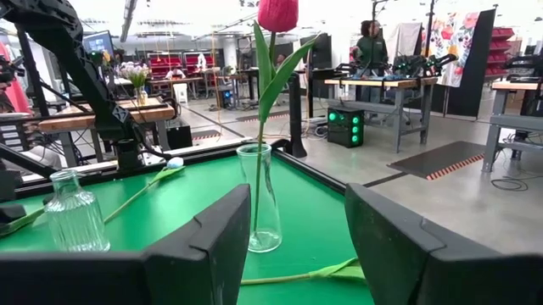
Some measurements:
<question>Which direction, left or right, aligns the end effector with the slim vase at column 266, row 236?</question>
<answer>I'd say left.</answer>
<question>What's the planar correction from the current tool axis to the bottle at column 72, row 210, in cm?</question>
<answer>The gripper should go 26.7 centimeters to the left and 14.1 centimeters down.</answer>
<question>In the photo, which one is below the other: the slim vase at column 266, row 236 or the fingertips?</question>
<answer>The slim vase at column 266, row 236 appears below the fingertips in the photo.</answer>
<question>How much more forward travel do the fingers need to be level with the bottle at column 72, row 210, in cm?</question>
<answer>Looks like 20.7 centimeters.</answer>
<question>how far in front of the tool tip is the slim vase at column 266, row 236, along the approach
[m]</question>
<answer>About 0.218 meters, forward only.</answer>
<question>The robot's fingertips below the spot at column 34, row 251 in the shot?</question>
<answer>No.</answer>
